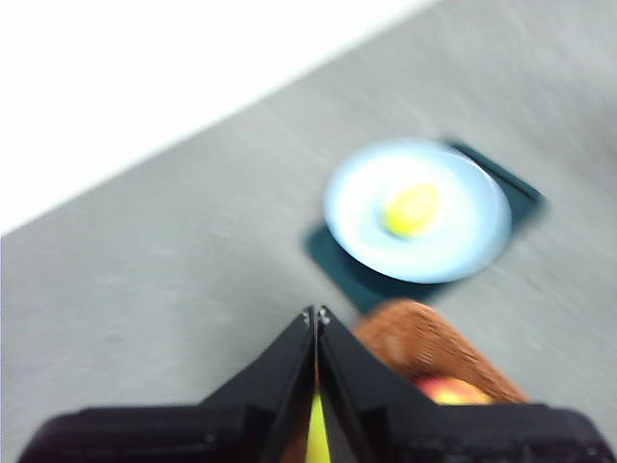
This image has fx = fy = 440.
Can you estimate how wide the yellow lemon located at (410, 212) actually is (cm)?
6.8 centimeters
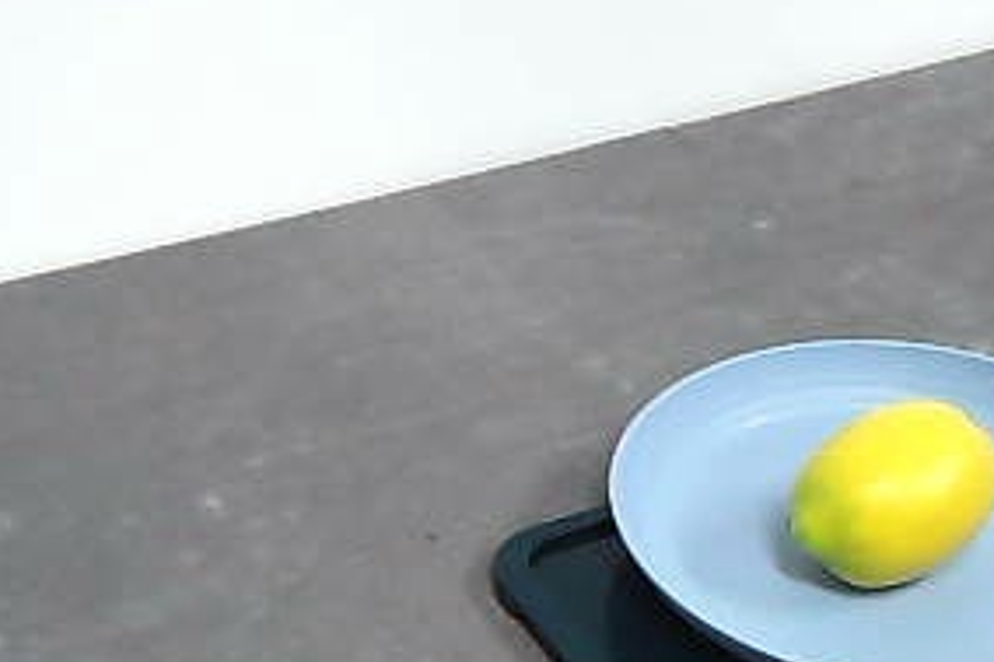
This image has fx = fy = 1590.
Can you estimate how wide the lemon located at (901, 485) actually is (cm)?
6.9 centimeters
